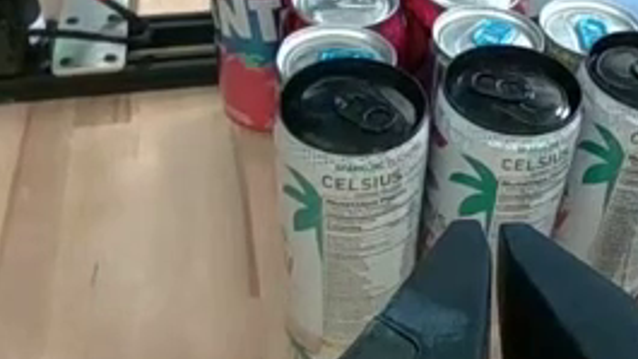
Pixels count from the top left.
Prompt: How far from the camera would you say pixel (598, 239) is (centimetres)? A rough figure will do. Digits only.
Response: 33

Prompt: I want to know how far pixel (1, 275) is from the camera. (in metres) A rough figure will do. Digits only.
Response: 0.49

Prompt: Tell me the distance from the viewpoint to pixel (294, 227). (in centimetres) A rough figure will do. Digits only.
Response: 30

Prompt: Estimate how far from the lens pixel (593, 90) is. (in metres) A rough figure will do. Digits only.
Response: 0.29

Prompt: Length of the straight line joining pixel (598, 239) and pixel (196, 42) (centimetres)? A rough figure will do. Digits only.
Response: 40

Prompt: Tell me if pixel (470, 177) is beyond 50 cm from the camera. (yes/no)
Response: no

